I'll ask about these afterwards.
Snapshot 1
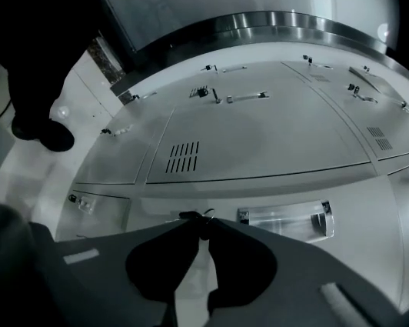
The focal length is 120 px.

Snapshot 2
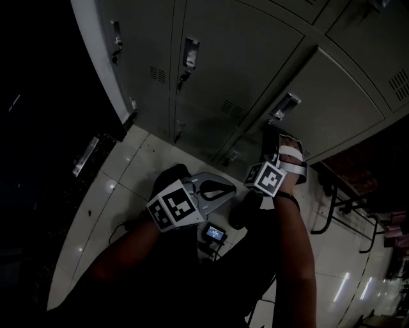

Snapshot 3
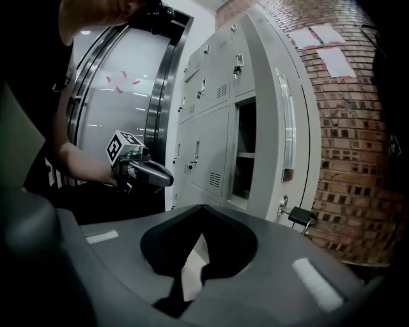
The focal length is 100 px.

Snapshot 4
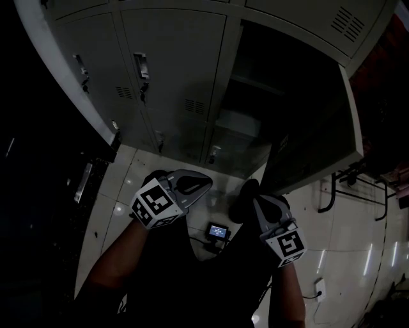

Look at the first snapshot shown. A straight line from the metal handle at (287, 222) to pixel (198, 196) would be 5 inches long.
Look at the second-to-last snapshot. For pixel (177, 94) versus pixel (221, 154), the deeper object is pixel (177, 94).
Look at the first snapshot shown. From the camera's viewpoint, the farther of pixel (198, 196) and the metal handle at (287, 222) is pixel (198, 196).
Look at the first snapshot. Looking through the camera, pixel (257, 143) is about 8 inches away.
